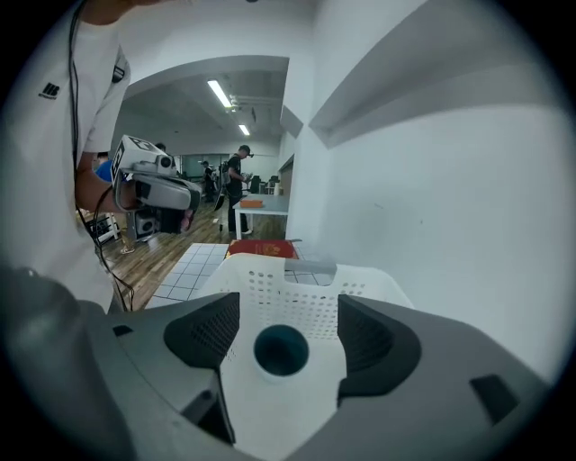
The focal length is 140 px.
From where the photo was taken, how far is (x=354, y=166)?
575 millimetres

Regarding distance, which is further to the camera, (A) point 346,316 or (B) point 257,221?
(B) point 257,221

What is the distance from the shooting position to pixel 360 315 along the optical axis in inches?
2.42

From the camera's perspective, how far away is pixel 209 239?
7.724 ft

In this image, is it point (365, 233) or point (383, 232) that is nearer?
point (383, 232)

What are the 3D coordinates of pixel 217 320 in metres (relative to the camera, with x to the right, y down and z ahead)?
(-0.037, 0.048, 0.061)

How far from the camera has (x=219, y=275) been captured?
17.7cm

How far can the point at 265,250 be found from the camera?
54.1cm

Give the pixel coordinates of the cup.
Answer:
(280, 349)

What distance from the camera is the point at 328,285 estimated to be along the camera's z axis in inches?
8.32

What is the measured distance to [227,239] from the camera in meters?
2.448

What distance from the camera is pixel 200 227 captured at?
2783mm

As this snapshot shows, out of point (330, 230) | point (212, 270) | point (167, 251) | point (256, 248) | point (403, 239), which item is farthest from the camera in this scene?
point (167, 251)

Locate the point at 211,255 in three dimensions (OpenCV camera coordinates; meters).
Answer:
(-0.335, 0.112, 0.564)

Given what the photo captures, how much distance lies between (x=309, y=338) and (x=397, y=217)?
0.410 meters

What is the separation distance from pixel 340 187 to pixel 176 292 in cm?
86.6

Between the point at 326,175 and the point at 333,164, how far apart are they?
0.417ft

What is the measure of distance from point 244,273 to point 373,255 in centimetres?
45.0
